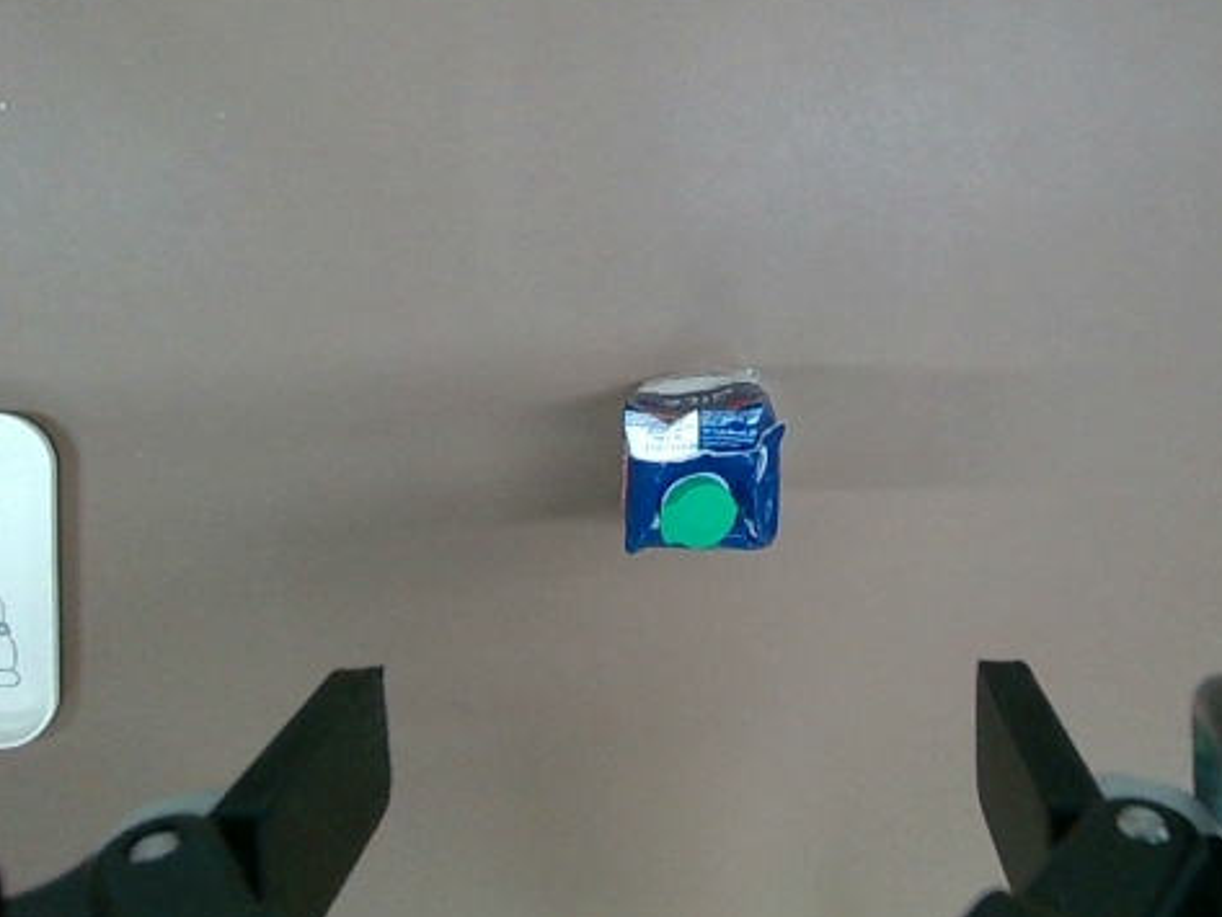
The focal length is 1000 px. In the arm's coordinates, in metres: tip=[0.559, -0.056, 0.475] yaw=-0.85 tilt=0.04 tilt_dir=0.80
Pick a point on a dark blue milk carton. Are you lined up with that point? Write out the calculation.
Dark blue milk carton: pixel (704, 430)
Where the gripper would land: (725, 353)
Error right in the image ~ -0.007 m
Error up in the image ~ -0.012 m
Image right, in the arm's axes = (cos(yaw), sin(yaw)) = (cos(-0.85), sin(-0.85)) = (0.660, -0.751)
Image up, in the arm's axes = (-sin(yaw), cos(yaw)) = (0.751, 0.660)
Move = error right * image right + error up * image up = -0.007 * (0.660, -0.751) + (-0.012) * (0.751, 0.660) = (-0.014, -0.003) m
Goal = tip + move = (0.559, -0.056) + (-0.014, -0.003) = (0.545, -0.059) m
Length of the move = sqrt((-0.014)**2 + (-0.003)**2) = 0.014 m
Lined up (within 0.02 m)? 0.014 < 0.02, so yes
